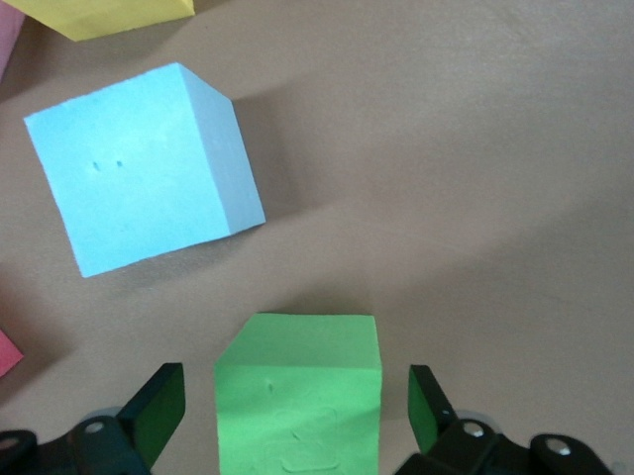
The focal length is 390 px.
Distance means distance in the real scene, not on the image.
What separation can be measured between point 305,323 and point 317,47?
0.424ft

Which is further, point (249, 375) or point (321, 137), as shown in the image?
point (321, 137)

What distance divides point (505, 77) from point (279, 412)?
173mm

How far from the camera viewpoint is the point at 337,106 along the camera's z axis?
18.1 cm

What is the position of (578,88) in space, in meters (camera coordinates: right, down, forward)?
(0.117, -0.069, 0.172)

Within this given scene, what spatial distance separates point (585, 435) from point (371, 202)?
162 millimetres

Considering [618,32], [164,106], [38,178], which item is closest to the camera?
[164,106]

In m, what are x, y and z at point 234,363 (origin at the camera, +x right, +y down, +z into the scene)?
(-0.031, 0.045, 0.140)

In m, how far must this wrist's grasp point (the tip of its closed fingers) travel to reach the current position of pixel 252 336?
0.028

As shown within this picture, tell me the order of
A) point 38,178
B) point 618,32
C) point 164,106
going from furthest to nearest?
point 38,178
point 618,32
point 164,106

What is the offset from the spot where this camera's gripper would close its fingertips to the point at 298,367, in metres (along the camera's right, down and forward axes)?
(0.003, -0.017, -0.028)

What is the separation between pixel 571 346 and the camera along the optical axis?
0.188 m

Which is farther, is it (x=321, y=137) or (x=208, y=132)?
(x=321, y=137)

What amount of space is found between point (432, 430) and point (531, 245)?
0.358 ft

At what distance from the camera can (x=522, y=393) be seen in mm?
193

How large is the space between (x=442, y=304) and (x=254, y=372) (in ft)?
0.330

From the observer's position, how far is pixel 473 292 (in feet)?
0.618

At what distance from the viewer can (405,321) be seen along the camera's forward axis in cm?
19.3

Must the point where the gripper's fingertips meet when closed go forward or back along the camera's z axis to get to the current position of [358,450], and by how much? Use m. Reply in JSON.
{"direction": "back", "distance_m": 0.024}

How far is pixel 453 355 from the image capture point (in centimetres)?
19.4

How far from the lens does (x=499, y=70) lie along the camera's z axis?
0.569 ft

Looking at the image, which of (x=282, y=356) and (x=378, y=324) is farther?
(x=378, y=324)

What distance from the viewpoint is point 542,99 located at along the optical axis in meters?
0.174

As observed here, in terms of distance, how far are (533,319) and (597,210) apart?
59 millimetres

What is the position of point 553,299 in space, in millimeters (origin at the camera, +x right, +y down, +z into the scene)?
(114, 28, 186)

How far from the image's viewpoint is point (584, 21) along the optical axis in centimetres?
16.8

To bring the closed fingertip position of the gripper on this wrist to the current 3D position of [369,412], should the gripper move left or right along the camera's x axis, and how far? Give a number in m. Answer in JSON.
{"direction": "right", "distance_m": 0.028}
